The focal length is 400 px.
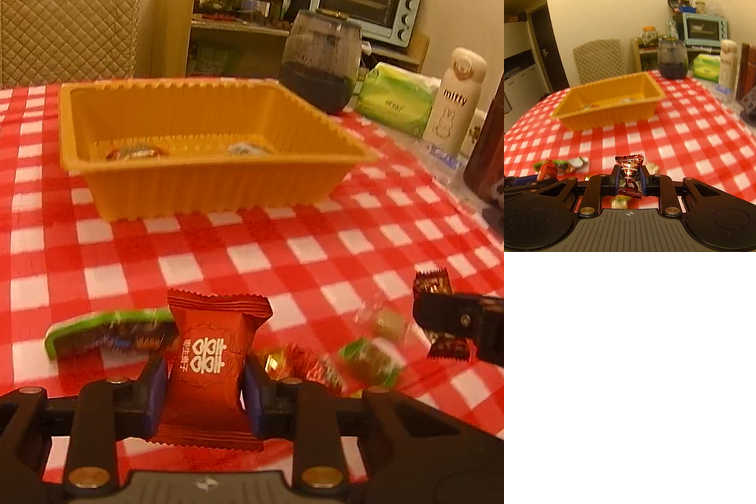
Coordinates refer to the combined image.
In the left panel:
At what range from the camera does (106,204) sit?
29.1 centimetres

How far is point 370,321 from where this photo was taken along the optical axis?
0.28 m

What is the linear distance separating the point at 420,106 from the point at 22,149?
0.63 m

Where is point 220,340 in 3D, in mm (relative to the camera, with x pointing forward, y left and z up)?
(142, 11, -32)

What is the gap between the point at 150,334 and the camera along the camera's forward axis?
215 mm

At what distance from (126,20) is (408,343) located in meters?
1.16

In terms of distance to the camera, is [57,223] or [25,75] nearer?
[57,223]

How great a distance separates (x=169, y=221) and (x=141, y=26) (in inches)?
47.68

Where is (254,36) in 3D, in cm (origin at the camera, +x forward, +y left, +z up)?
(137.8, -2.8, 83.0)

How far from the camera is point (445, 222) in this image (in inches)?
16.88

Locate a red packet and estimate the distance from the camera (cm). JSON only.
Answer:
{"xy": [212, 356], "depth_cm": 13.7}

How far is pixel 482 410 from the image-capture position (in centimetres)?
23.9

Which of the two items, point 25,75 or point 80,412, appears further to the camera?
point 25,75

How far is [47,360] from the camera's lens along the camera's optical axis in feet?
0.68

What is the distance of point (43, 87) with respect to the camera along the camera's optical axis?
53.6 cm

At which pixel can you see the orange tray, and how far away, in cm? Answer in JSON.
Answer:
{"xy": [217, 191], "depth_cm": 32.4}

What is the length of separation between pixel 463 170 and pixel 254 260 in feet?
1.56

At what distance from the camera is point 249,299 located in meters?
0.15

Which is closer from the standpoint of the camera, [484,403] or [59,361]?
[59,361]
